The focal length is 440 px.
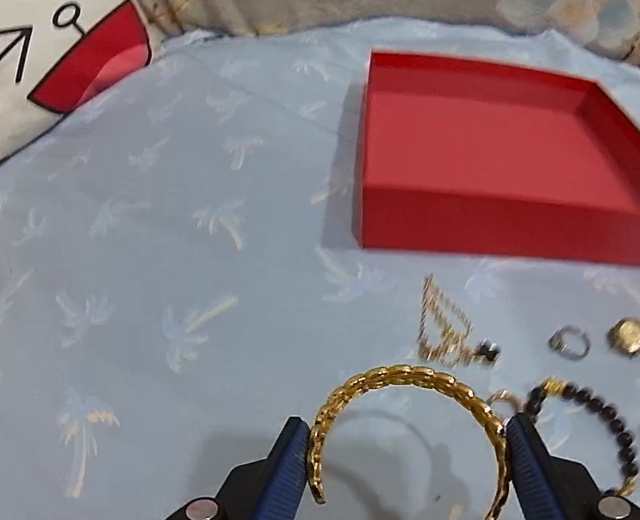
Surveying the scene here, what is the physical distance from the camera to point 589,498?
63 millimetres

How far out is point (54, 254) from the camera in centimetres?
28.2

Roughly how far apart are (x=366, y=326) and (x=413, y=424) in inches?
2.34

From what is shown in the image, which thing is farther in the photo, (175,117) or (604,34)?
(604,34)

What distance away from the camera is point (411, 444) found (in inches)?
6.96

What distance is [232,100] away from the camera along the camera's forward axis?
0.416 metres

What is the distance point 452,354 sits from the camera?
0.210 metres

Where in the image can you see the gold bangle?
(404,460)

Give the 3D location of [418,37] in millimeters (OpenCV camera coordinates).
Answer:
(115, -294, 516)

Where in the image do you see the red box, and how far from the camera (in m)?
(519, 158), 0.339 m

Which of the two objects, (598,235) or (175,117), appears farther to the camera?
(175,117)

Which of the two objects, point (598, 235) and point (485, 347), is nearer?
point (485, 347)

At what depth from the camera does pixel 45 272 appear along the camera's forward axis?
0.885ft

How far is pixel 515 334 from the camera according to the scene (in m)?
0.216

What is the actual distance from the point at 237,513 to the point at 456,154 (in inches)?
12.84

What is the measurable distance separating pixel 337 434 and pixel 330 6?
1.832 ft

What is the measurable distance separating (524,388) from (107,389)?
0.698 ft

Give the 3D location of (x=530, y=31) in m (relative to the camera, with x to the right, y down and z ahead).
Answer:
(0.276, -0.332, 0.510)

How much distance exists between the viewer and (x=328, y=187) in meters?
0.315

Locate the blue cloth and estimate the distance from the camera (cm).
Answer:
(118, 286), 25.5 cm
